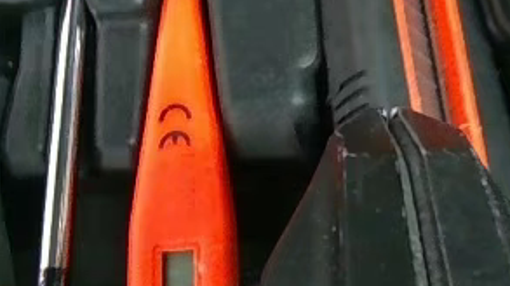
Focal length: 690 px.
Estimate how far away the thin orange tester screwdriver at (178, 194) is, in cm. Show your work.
Real size ≈ 1.5 cm
Endpoints: (134, 194), (230, 196)
Apparent size = √((230 − 134)² + (196 − 194)²) = 96 px
Depth = focal length × real size ÷ apparent size = 690 × 1.5 ÷ 96 = 10.8 cm
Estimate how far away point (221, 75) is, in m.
0.12
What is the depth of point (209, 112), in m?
0.12
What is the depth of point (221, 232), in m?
0.11
